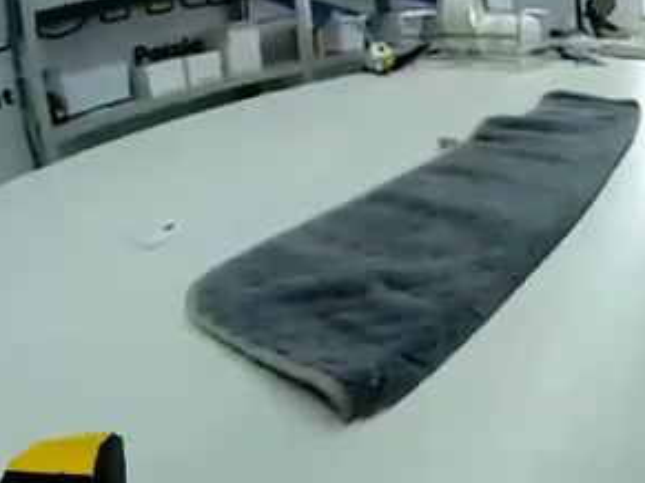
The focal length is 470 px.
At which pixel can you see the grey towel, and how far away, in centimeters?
(417, 249), 30.2 centimeters

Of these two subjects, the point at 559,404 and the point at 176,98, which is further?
the point at 176,98

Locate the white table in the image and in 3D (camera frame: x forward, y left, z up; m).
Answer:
(628, 371), at (0.181, -0.142, -0.063)

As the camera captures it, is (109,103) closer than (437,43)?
No

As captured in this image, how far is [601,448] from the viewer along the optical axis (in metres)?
0.15

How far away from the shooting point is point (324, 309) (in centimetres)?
25.6

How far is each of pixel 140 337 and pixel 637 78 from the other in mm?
1333

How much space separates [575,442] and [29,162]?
8.662 feet

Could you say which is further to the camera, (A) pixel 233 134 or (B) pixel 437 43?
(B) pixel 437 43

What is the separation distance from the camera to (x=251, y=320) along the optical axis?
0.26 meters

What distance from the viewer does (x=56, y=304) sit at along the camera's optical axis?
0.32 metres

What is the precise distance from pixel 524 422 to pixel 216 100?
116.36 inches

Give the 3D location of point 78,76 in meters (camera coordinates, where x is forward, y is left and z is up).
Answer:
(1.956, 1.204, 0.775)

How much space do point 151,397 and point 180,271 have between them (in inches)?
5.24

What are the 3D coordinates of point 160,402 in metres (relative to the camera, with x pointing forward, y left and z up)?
(0.216, 0.083, -0.079)

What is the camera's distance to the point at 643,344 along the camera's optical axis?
19.2cm

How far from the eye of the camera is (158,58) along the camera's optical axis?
2545 mm

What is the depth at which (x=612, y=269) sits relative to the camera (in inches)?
10.17

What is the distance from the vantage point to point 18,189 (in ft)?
2.32
